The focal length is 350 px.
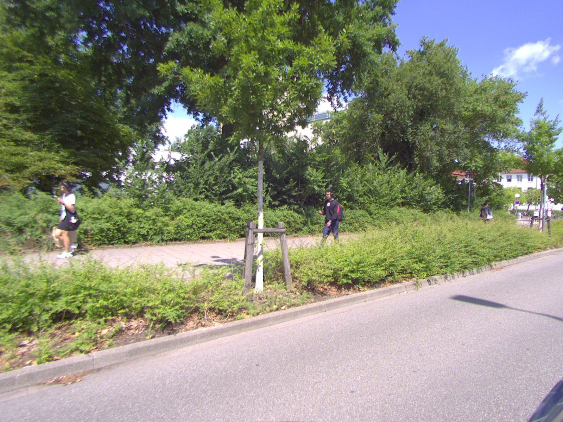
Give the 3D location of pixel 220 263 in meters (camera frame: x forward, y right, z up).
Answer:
(7.69, -1.34, -1.11)

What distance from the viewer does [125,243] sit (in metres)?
9.64

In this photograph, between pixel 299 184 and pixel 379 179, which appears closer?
pixel 299 184

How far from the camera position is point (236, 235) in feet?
38.0

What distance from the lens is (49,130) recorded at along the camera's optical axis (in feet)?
53.6

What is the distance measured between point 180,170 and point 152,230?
438 centimetres

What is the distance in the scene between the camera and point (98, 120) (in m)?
18.6

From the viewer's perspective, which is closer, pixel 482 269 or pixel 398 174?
pixel 482 269

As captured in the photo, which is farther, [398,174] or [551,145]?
[398,174]

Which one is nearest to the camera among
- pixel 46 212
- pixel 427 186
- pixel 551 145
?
pixel 46 212

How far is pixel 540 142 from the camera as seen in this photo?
13349mm

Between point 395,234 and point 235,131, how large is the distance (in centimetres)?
455

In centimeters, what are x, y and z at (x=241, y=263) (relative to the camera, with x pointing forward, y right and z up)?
(779, -89, -111)

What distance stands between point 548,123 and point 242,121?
47.0 feet

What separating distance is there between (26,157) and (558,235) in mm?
23254

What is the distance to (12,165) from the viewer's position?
600 inches

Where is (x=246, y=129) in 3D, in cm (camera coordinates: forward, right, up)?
(520, -52, 117)

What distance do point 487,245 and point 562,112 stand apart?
8.49m

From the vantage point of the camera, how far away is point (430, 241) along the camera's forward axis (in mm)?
7254

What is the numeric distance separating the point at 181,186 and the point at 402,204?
42.6ft

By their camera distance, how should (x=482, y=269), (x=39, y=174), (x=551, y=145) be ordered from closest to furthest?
(x=482, y=269)
(x=551, y=145)
(x=39, y=174)

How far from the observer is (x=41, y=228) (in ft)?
28.1

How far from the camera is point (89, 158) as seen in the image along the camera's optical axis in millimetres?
16919
